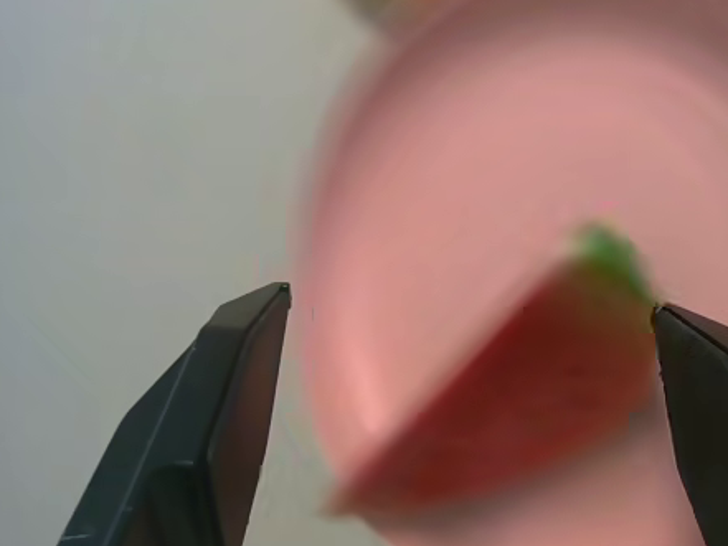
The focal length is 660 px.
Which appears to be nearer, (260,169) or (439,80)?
(439,80)

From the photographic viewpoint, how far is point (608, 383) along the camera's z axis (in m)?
0.169

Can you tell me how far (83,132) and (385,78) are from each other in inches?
10.37

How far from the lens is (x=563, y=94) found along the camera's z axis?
0.184 metres

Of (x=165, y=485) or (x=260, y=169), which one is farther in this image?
(x=260, y=169)

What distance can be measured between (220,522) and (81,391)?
36.2 cm

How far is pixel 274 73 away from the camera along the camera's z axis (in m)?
0.307

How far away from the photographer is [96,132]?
1.356 feet

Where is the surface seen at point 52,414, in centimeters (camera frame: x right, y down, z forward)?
(-19.7, 9.0, 42.7)

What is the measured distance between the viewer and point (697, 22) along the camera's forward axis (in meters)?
0.150

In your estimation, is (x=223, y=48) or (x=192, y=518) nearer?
(x=192, y=518)

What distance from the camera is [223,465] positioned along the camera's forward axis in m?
0.088

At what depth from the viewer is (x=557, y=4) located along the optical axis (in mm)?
179

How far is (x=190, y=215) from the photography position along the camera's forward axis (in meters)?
0.366

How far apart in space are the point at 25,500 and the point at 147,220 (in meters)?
0.212

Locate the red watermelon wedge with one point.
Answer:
[532,381]

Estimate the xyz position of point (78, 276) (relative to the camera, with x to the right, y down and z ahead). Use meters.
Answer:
(-0.175, 0.002, 0.415)

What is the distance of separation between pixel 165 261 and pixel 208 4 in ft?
0.460
